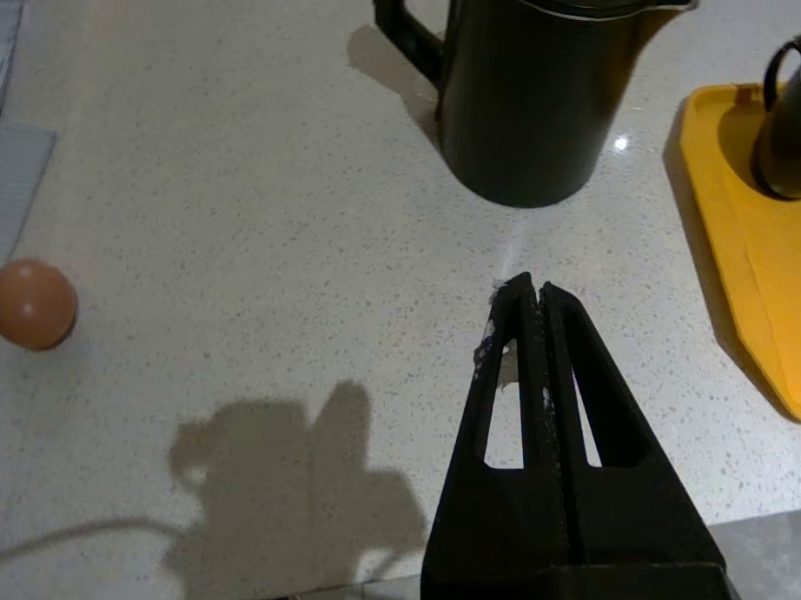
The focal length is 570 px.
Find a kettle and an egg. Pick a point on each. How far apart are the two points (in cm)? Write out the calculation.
Kettle: at (528, 66), depth ~ 32.0 cm
Egg: at (29, 292), depth ~ 34.7 cm
Offset across the image ~ 33.2 cm
Depth offset = 34.7 - 32.0 = 2.7 cm
Total distance = sqrt(offset across the image**2 + depth offset**2) = sqrt(33.2**2 + 2.7**2) = 33.3 cm
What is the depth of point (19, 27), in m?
0.449
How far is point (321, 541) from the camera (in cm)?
35.5
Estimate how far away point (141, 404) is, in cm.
36.8
